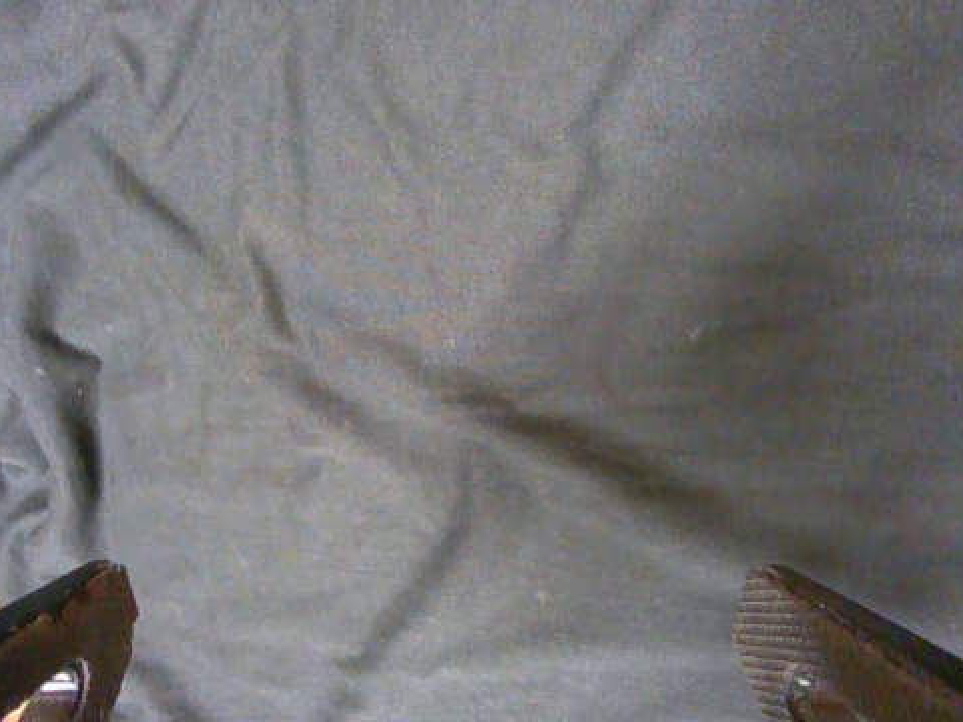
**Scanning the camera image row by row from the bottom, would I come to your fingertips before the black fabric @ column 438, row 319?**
yes

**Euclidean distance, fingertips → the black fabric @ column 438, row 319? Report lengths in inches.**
approx. 5.0 inches

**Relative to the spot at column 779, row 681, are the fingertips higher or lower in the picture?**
higher

